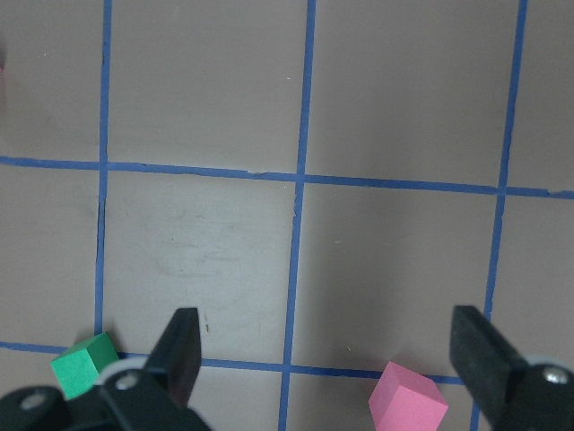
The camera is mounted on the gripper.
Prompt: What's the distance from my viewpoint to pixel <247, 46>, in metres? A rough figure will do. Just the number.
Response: 0.49

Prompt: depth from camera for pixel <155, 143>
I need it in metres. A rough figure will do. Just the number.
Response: 0.50

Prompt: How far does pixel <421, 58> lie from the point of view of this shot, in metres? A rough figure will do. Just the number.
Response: 0.48

